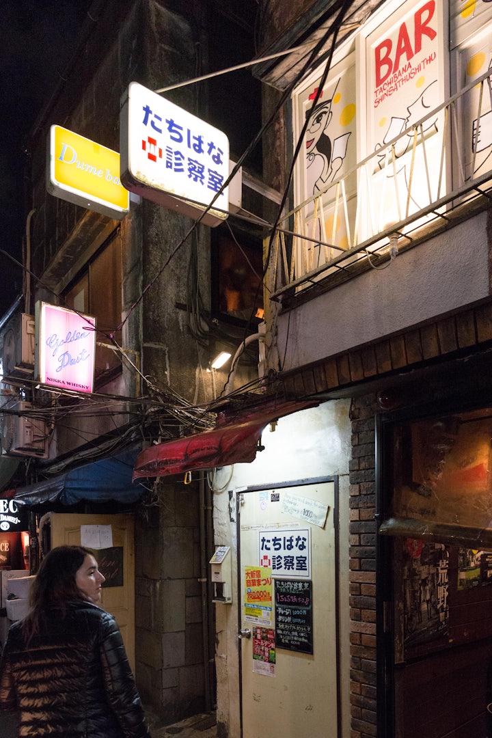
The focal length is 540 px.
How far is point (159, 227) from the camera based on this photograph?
10.0 meters

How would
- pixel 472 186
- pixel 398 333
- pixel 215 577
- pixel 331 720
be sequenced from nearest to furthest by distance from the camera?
1. pixel 472 186
2. pixel 398 333
3. pixel 331 720
4. pixel 215 577

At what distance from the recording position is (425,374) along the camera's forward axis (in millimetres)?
4707

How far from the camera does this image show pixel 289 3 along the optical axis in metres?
6.14

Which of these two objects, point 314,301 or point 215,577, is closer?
point 314,301

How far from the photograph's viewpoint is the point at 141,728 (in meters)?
3.15

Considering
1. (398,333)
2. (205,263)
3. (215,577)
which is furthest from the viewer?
(205,263)

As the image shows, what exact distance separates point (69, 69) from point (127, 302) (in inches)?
298

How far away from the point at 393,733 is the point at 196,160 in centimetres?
606

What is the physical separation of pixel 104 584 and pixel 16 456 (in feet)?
20.3

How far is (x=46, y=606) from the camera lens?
3227 millimetres

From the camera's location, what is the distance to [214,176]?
6.30 m

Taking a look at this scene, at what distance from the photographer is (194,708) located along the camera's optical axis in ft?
29.1

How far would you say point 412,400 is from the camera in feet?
16.1

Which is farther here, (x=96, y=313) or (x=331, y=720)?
(x=96, y=313)

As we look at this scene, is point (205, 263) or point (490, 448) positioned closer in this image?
point (490, 448)

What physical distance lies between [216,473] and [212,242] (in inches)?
207

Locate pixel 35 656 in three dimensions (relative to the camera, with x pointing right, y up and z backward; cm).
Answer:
(-122, -167, -312)

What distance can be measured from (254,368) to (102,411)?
3216mm

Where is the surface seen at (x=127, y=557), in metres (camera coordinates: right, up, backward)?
(-2.07, -3.30, -9.36)

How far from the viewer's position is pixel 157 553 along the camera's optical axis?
29.1 ft

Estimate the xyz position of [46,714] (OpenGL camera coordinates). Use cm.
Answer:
(-116, -200, -310)

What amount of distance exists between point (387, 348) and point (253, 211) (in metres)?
7.67
